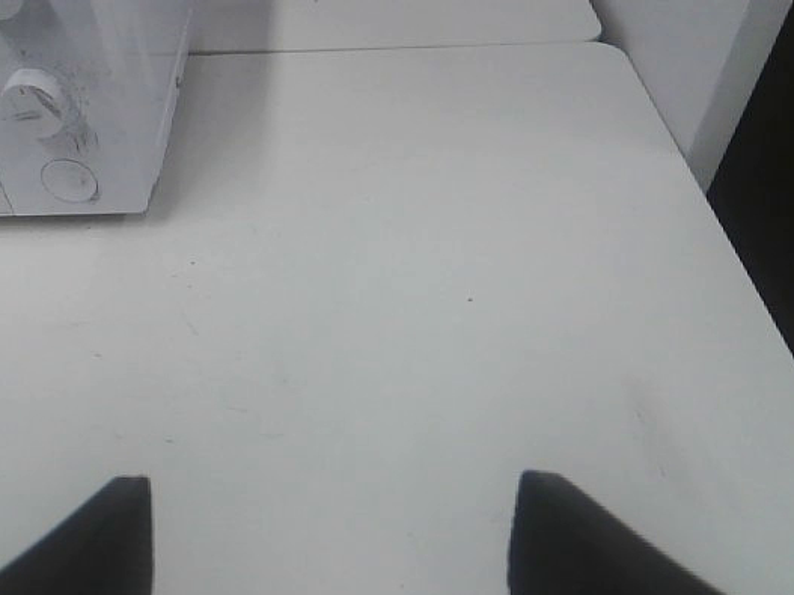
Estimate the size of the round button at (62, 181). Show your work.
Actual span ≈ 3.4 cm
Opposite edges: (42, 181), (95, 181)
Apparent span = 95 - 42 = 53 px
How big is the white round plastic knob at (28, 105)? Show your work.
Actual span ≈ 4.0 cm
Opposite edges: (5, 119), (64, 86)
Apparent span = √((64 - 5)² + (119 - 86)²) = 68 px
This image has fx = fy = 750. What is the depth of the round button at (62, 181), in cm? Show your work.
Distance from the camera = focal length × actual span / apparent span = 750 × 3.4 / 53 = 48.1 cm
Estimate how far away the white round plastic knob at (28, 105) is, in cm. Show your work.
Distance from the camera = focal length × actual span / apparent span = 750 × 4.0 / 68 = 44.1 cm
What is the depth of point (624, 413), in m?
0.426
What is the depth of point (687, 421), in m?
0.422
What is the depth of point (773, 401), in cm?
43.0
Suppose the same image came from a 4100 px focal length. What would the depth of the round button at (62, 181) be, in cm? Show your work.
Distance from the camera = focal length × actual span / apparent span = 4100 × 3.4 / 53 = 263.0 cm
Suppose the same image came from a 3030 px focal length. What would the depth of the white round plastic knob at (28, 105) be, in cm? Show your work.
Distance from the camera = focal length × actual span / apparent span = 3030 × 4.0 / 68 = 178.2 cm
